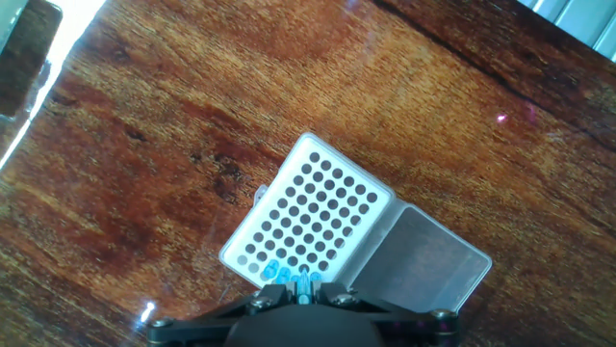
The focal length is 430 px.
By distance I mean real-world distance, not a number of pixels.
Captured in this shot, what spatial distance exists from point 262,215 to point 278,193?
2.1cm

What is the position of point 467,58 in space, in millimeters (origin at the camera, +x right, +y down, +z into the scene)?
(135, -96, 376)

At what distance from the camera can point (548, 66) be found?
375mm

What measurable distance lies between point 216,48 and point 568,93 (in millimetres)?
307

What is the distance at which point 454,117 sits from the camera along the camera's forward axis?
1.241 ft

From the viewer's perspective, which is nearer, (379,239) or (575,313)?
(379,239)

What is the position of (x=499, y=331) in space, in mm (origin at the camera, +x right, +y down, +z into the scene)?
(166, 142, 386)

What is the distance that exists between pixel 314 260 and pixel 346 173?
7.1 centimetres

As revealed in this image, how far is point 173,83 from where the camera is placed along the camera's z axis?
1.250 feet

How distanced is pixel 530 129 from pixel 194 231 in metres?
0.31

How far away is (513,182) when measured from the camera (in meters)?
0.38

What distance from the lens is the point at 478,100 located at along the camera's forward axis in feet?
1.24

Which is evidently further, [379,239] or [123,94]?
[123,94]

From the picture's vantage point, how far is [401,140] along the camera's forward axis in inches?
14.96

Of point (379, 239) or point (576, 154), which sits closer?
point (379, 239)

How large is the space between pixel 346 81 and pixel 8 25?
11.60 inches

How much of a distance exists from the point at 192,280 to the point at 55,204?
13.8cm

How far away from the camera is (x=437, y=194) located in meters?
0.38

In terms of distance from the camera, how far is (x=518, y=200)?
14.99 inches

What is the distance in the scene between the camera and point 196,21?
37.8 cm

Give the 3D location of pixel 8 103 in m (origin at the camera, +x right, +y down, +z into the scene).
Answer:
(-0.267, -0.058, 0.384)
